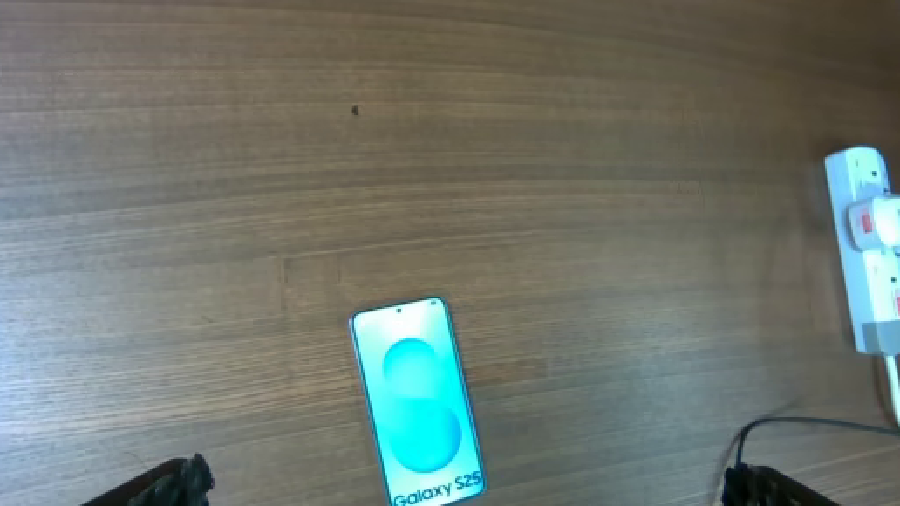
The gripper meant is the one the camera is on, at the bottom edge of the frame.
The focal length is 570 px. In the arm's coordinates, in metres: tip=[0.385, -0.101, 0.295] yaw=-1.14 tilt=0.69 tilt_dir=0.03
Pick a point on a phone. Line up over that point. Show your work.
Phone: pixel (409, 358)
Where the gripper would land: (333, 412)
Gap right in the image ≈ 0.049 m
Gap up in the image ≈ 0.037 m
Image right, in the arm's axes = (cos(yaw), sin(yaw)) = (cos(-1.14), sin(-1.14)) = (0.418, -0.909)
Image up, in the arm's axes = (-sin(yaw), cos(yaw)) = (0.909, 0.418)
Move = gap right * image right + gap up * image up = 0.049 * (0.418, -0.909) + 0.037 * (0.909, 0.418) = (0.054, -0.029) m
New position = tip + move = (0.385, -0.101) + (0.054, -0.029) = (0.439, -0.130) m
Distance to move = sqrt(0.054^2 + (-0.029)^2) = 0.061 m
Lined up already (within 0.02 m)? 0.061 >= 0.02, so no
